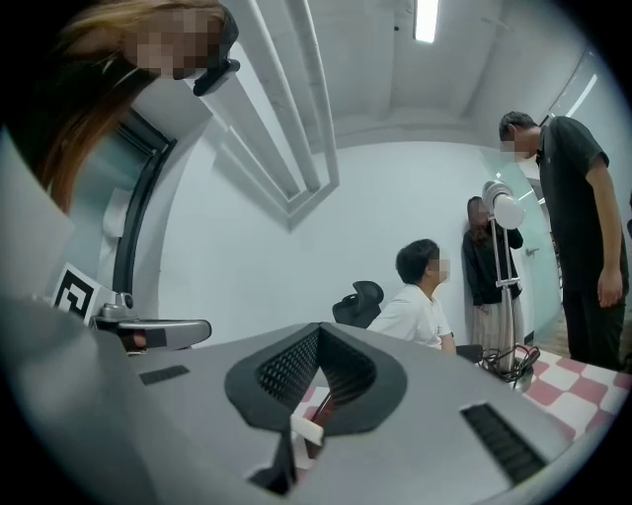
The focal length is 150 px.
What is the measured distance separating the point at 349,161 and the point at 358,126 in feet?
2.88

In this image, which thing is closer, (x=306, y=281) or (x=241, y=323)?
(x=241, y=323)

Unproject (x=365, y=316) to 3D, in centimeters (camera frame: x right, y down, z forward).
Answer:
(25.5, 36.3, 76.6)

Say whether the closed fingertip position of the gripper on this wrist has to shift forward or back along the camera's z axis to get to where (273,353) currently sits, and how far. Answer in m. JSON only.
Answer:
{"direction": "back", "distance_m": 0.047}

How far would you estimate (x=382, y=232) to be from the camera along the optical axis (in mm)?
1202

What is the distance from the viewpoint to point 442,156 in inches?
49.92

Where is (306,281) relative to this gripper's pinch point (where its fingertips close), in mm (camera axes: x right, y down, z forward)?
(-101, 208, 1125)

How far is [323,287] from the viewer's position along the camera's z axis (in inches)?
46.92

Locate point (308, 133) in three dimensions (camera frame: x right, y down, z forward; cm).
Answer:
(-16.0, -170.7, 185.1)

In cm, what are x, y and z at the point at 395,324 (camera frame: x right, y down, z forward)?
(31.6, 30.7, 54.8)

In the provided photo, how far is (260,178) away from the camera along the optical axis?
95.3 centimetres

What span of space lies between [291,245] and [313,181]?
626 mm

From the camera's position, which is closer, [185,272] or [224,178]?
[185,272]

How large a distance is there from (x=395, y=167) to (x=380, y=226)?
723mm

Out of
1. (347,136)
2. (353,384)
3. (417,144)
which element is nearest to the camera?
(353,384)

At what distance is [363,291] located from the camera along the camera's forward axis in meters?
0.84

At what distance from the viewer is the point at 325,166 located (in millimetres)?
1506

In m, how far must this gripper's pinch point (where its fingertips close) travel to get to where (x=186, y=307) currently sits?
0.45

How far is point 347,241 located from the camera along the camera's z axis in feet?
4.09

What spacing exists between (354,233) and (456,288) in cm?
99.8

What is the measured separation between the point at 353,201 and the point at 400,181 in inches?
20.91

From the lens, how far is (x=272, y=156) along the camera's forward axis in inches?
39.27

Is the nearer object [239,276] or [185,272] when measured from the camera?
[185,272]

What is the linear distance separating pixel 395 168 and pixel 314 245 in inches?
45.57

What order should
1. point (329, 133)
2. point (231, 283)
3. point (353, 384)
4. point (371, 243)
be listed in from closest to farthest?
point (353, 384) → point (231, 283) → point (329, 133) → point (371, 243)

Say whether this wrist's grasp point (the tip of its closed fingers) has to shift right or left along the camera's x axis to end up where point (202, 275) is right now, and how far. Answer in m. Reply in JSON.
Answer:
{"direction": "left", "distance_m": 0.399}

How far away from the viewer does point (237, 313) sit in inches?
22.79
